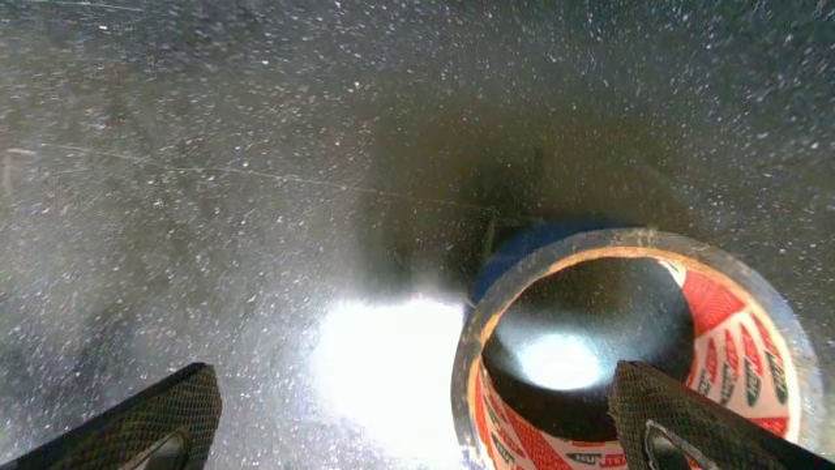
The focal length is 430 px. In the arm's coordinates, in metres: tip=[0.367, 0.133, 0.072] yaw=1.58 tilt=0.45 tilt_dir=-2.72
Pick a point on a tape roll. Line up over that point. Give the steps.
Tape roll: pixel (754, 372)
Where the gripper would land: (451, 303)
Error right in the picture ≈ 0.086 m
Error up in the picture ≈ -0.005 m
Picture right, in the arm's axes = (cos(yaw), sin(yaw)) = (cos(1.58), sin(1.58)) = (-0.009, 1.000)
Picture up, in the arm's axes = (-sin(yaw), cos(yaw)) = (-1.000, -0.009)
Move = error right · picture right + error up · picture up = 0.086 · (-0.009, 1.000) + (-0.005) · (-1.000, -0.009) = (0.004, 0.086) m
Goal = tip + move = (0.367, 0.133) + (0.004, 0.086) = (0.371, 0.219) m
Length of the move = √(0.004² + 0.086²) = 0.086 m
Already lined up (within 0.02 m)? 0.086 ≥ 0.02, so no
